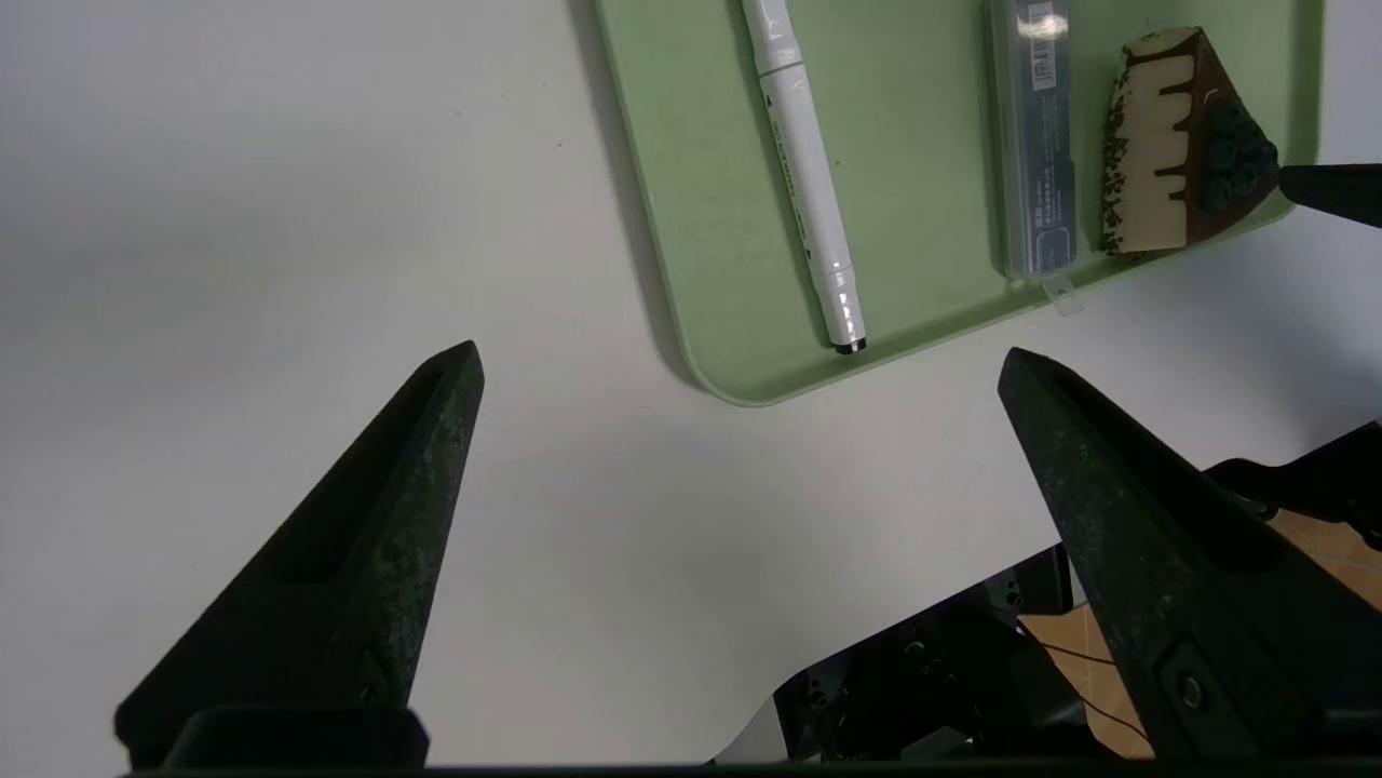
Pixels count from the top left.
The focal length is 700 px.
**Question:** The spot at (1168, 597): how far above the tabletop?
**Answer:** Around 21.6cm.

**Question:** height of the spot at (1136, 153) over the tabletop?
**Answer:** Around 2.1cm.

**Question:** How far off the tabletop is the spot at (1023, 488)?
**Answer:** Around 0.0cm.

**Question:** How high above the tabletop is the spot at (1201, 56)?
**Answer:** Around 4.5cm.

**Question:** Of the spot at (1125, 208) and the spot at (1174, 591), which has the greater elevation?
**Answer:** The spot at (1174, 591).

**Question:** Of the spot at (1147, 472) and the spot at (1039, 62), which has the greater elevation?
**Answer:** The spot at (1147, 472).

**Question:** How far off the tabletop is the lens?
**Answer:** Around 26.7cm.

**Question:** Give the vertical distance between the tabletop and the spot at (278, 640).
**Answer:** Around 19.6cm.

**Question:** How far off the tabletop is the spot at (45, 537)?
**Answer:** Around 0.0cm.

